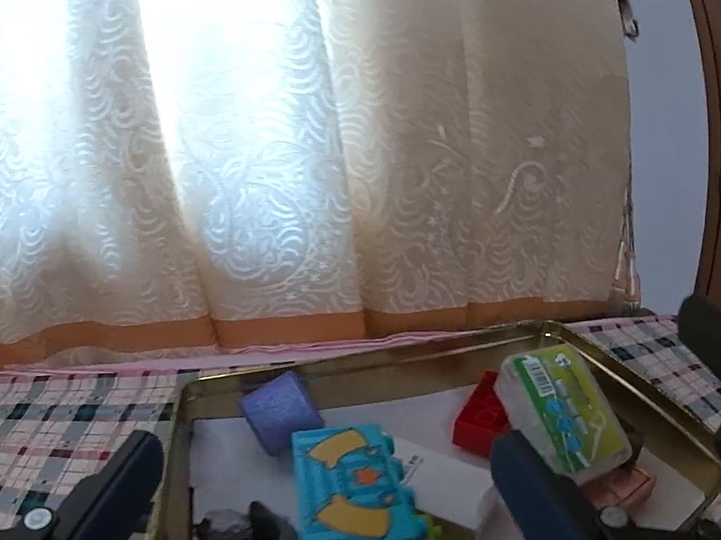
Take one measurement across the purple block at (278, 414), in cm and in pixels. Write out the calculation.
Actual span ≈ 3.8 cm
Opposite edges: (252, 430), (309, 396)
Span in pixels = √((309 - 252)² + (430 - 396)²) = 66 px
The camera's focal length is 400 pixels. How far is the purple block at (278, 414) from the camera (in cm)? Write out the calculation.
Distance from the camera = focal length × actual span / span in pixels = 400 × 3.8 / 66 = 23.0 cm
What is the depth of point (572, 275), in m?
0.370
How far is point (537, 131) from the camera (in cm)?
29.3
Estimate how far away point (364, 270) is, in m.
0.359
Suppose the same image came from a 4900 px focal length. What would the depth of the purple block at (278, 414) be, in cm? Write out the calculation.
Distance from the camera = focal length × actual span / span in pixels = 4900 × 3.8 / 66 = 282.1 cm
